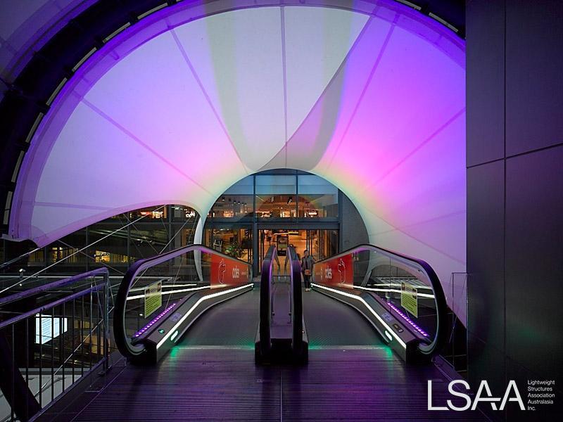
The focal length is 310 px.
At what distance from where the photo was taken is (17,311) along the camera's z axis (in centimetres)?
1067

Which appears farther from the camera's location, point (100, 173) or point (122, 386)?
point (100, 173)

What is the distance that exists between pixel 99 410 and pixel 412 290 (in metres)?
3.22

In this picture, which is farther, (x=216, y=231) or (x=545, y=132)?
(x=216, y=231)

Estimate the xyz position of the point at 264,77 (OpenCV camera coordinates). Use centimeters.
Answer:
(-33, -269, 631)

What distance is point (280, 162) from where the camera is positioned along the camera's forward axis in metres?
12.3

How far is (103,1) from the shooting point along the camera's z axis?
161 inches

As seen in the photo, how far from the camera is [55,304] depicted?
2393 millimetres

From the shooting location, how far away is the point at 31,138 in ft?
14.7

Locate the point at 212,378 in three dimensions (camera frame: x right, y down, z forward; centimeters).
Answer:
(-64, 154, 287)

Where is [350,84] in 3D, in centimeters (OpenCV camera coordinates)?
(142, -261, 646)

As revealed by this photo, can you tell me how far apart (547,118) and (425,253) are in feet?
20.7

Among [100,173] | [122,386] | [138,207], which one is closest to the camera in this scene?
[122,386]

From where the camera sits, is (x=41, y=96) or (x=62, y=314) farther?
(x=41, y=96)

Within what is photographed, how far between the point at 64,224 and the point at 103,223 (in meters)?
10.1

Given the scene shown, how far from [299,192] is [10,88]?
12.3m

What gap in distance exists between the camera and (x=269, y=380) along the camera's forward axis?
2.81m

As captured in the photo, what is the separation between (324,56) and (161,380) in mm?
5567

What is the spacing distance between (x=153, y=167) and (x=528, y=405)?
7.82 meters

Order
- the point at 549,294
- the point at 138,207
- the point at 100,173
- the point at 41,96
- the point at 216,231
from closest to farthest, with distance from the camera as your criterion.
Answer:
the point at 549,294
the point at 41,96
the point at 100,173
the point at 138,207
the point at 216,231

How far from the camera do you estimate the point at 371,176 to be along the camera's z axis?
1027 centimetres

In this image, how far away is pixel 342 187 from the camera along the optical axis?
13938 mm

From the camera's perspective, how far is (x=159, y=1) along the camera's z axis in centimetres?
415
